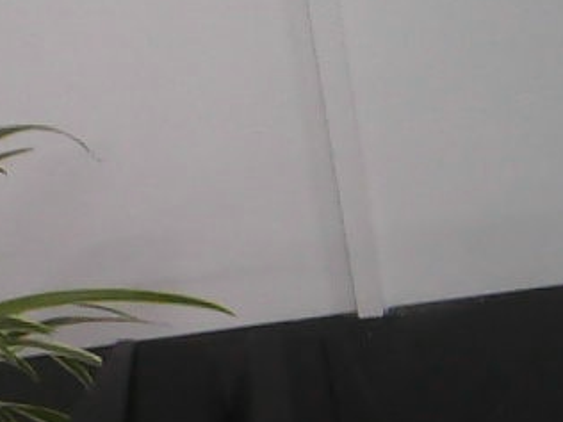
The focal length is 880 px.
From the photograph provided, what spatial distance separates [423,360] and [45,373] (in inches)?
13.69

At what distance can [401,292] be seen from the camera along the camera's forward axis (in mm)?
856

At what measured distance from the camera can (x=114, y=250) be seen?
0.838m

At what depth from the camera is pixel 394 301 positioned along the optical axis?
859 mm

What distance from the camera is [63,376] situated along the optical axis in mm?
813

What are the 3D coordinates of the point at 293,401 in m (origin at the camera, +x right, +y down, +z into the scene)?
(0.001, 0.022, 0.100)

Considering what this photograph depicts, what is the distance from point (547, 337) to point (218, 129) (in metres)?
0.339

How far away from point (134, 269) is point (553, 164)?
1.310 ft

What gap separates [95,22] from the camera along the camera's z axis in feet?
2.496

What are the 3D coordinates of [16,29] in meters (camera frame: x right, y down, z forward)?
(-0.234, -0.161, 0.762)

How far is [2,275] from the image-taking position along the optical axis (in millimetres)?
841

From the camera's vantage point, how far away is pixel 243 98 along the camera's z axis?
2.576 feet

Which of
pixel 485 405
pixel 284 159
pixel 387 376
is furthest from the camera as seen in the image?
pixel 284 159

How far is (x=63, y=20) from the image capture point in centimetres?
76.0

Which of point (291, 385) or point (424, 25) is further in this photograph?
point (424, 25)

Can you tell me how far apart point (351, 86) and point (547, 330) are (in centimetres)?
27.2

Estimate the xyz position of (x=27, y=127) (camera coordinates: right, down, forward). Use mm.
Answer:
(-227, -75, 775)

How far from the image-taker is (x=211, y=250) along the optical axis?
0.840 meters

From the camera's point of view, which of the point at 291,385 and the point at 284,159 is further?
the point at 284,159

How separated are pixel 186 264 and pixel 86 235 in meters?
0.099

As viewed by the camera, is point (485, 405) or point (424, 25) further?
point (424, 25)

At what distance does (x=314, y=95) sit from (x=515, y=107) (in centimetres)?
17.6

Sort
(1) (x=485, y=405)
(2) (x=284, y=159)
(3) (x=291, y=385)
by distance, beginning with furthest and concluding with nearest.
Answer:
(2) (x=284, y=159) > (1) (x=485, y=405) > (3) (x=291, y=385)
